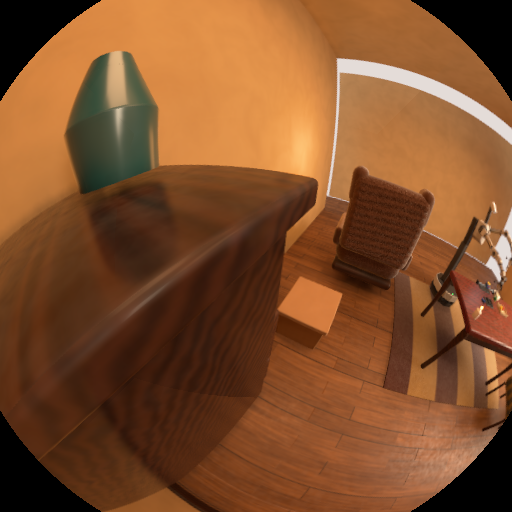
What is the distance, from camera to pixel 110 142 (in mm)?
165

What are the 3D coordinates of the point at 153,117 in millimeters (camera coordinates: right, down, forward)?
(-177, -239, 209)

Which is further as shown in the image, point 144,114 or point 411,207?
point 411,207

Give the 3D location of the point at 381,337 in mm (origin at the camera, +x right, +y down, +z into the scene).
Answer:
(1326, 861, 1445)

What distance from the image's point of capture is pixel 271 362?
4.468 ft

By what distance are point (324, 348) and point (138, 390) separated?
5.554ft

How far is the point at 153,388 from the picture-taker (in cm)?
12.8

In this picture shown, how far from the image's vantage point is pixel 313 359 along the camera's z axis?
1362mm

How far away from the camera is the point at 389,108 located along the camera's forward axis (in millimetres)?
2521

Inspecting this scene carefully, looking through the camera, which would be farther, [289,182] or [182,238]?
[289,182]

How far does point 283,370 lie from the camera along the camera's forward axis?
1298 millimetres

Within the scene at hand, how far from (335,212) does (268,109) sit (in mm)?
3334

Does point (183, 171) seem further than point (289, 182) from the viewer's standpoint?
Yes

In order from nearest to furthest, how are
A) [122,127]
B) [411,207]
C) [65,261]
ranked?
1. [65,261]
2. [122,127]
3. [411,207]

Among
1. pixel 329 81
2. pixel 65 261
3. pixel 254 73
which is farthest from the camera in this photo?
pixel 329 81

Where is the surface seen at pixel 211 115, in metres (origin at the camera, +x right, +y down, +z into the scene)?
(-0.244, -0.771, 0.757)

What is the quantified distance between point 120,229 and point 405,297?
2.795m

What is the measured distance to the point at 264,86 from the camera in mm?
940

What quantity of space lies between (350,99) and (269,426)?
20.381 feet

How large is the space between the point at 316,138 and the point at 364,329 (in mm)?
2606

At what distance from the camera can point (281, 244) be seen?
28.5 centimetres

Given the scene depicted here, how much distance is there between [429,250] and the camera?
275.0 cm

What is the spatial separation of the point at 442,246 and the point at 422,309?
3.147 metres
